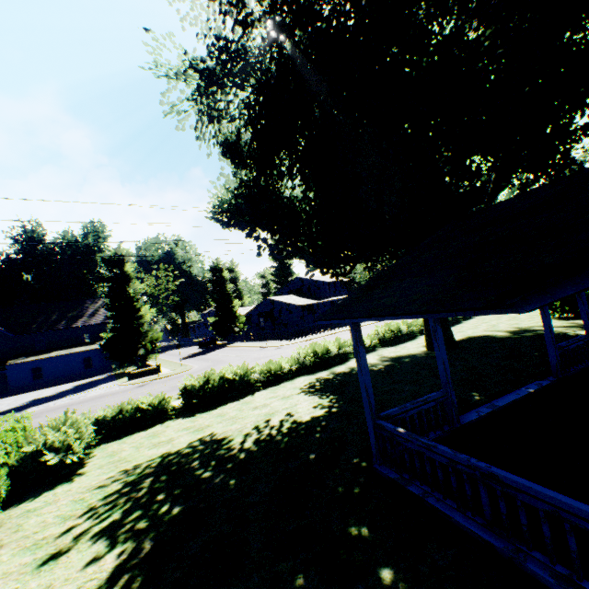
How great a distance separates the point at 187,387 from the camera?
14.8m

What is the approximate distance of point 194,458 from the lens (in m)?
8.94

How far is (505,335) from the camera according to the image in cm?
1839

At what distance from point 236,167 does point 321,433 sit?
1417cm

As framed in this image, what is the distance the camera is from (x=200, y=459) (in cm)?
881

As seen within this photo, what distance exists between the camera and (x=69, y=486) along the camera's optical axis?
859 centimetres

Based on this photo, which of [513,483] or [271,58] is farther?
[271,58]

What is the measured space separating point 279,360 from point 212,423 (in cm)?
615

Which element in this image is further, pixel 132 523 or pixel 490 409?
pixel 490 409

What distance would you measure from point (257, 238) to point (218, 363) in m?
18.1

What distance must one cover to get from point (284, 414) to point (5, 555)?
7.73 meters

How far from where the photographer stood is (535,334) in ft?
56.5

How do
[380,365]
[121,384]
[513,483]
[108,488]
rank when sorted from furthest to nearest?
[121,384] > [380,365] > [108,488] > [513,483]

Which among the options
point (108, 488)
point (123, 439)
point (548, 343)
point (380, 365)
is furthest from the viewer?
point (380, 365)

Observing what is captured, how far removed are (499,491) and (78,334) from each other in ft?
166

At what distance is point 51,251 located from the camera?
51.6m

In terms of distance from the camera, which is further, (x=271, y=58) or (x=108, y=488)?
(x=271, y=58)

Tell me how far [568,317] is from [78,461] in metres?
28.7

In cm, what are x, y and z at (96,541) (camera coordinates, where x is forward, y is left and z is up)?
(598, 403, -502)

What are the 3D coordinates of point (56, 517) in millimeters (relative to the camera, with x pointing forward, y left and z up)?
(7098, 5734, -5379)

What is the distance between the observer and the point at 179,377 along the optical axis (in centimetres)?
2441

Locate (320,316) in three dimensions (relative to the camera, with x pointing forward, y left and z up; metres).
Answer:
(7.11, -0.63, -0.52)

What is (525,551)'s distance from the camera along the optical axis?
392cm
